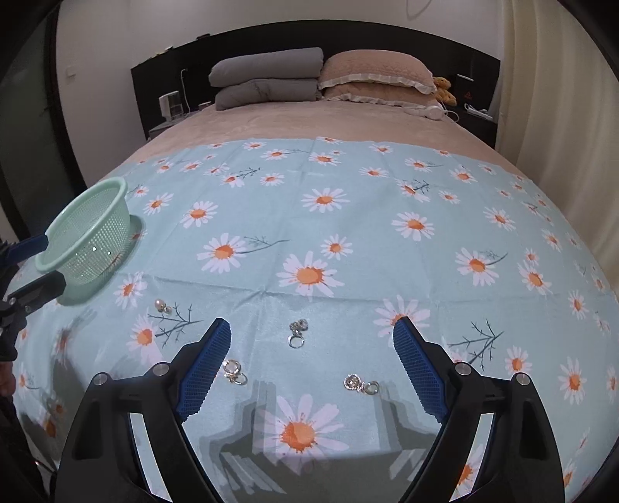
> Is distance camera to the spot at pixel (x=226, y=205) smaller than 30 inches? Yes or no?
yes
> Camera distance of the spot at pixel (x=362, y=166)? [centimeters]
41.9 centimeters, roughly.
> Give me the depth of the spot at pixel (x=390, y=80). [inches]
About 38.2 inches.
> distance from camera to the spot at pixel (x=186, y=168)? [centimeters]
Somewhere near 47.0 centimeters.
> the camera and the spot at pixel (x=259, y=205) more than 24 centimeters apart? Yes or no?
yes
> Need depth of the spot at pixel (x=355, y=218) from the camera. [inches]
Maybe 12.0 inches.
